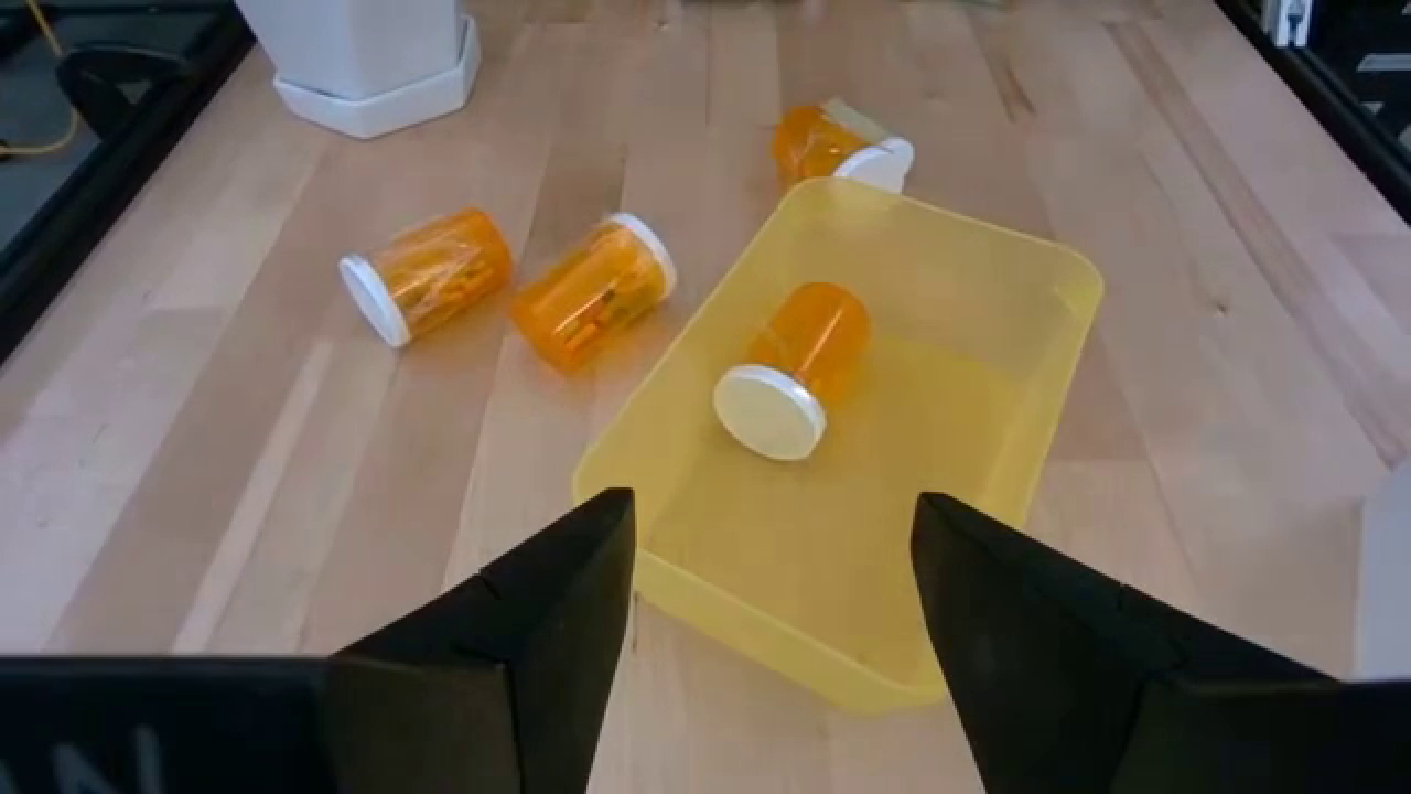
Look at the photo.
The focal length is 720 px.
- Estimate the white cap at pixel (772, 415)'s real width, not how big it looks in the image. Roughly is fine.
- 5 cm.
